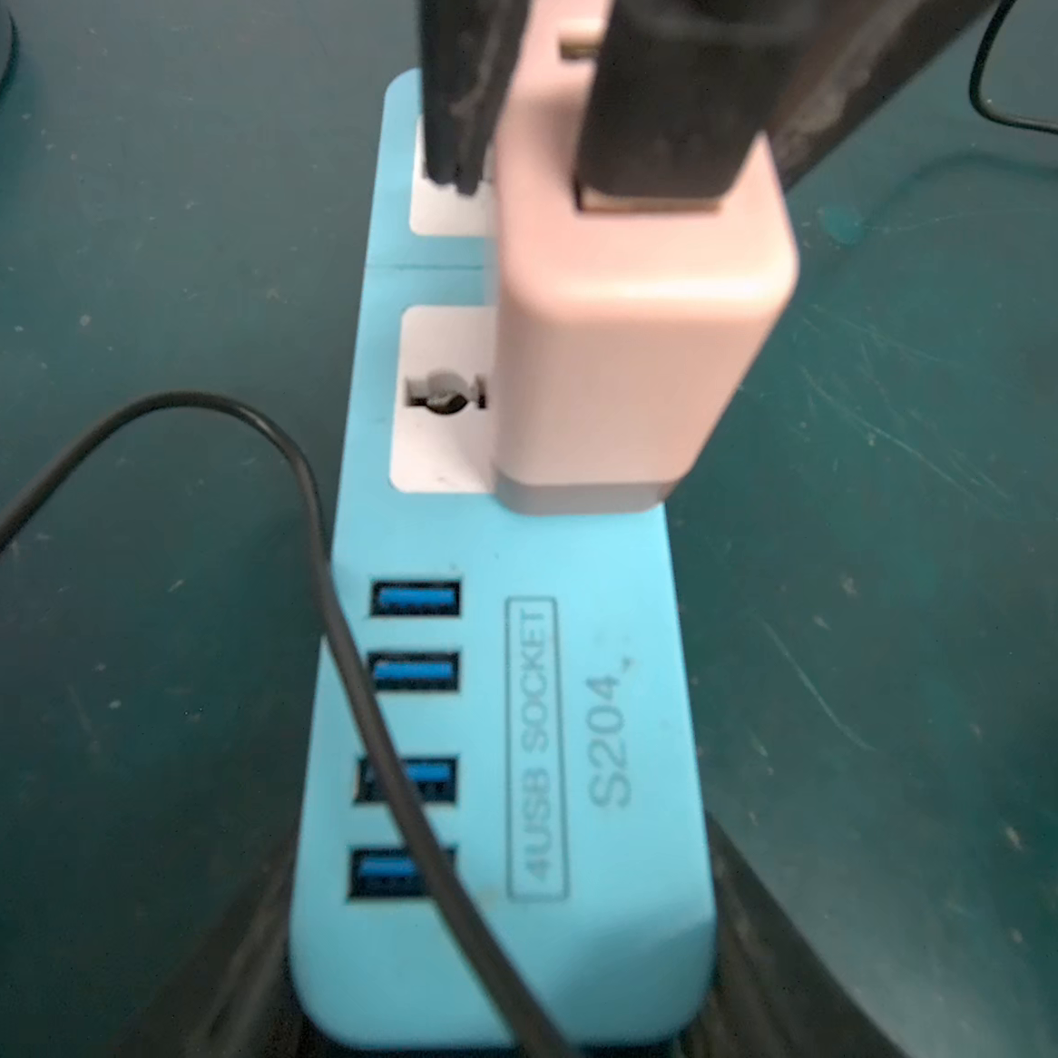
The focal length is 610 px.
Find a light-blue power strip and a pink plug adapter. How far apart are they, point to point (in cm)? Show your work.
Light-blue power strip: at (533, 704), depth ≈ 7.6 cm
Pink plug adapter: at (642, 299), depth ≈ 5.5 cm
Gap in the image plane ≈ 4.2 cm
Depth gap = 7.6 - 5.5 = 2.1 cm
Distance = √(gap in the image plane² + depth gap²) = √(4.2² + 2.1²) = 4.7 cm
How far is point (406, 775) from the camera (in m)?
0.073
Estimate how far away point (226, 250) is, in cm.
14.1
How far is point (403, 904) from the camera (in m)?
0.069
